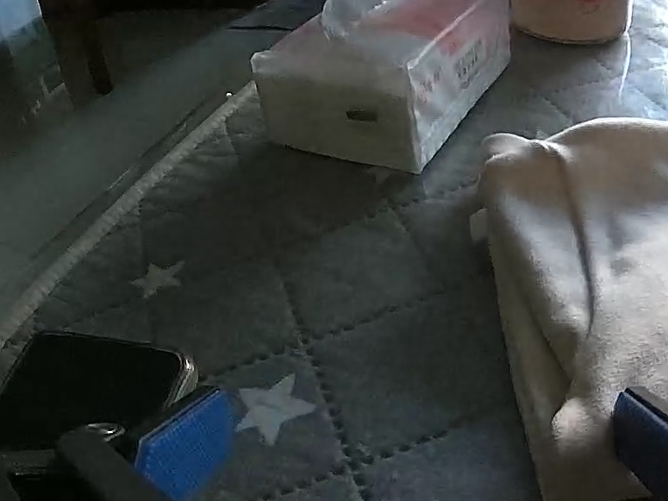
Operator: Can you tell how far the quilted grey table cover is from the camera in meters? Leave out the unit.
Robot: 0.236
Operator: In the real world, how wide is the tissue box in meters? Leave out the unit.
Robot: 0.074
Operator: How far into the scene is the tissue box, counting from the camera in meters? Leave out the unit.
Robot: 0.267
